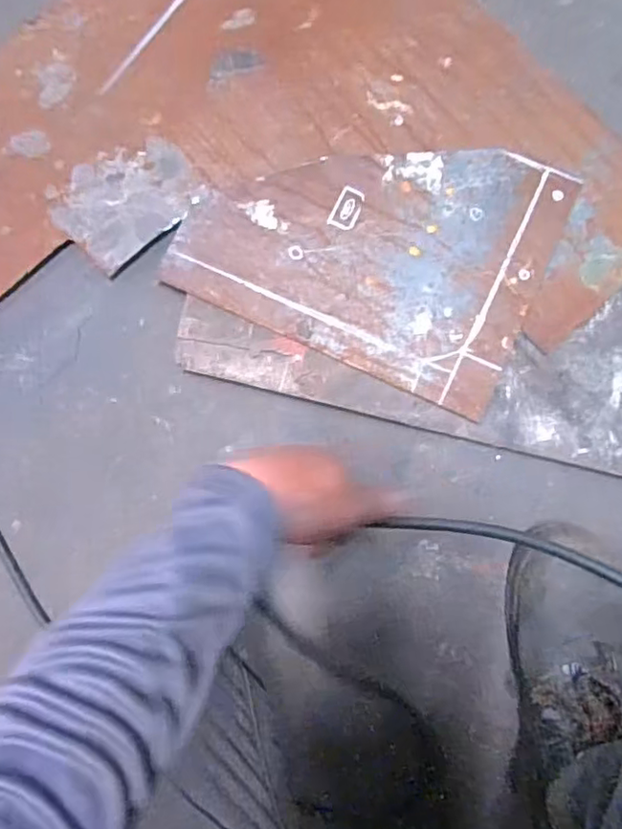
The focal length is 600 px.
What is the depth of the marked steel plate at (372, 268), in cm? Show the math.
Edges: (193, 207), (511, 346)
True size ≈ 35.6 cm
Apparent size = √((511 - 193)² + (346 - 207)²) = 347 px
Depth = focal length · true size / apparent size = 600 · 35.6 / 347 = 61.6 cm
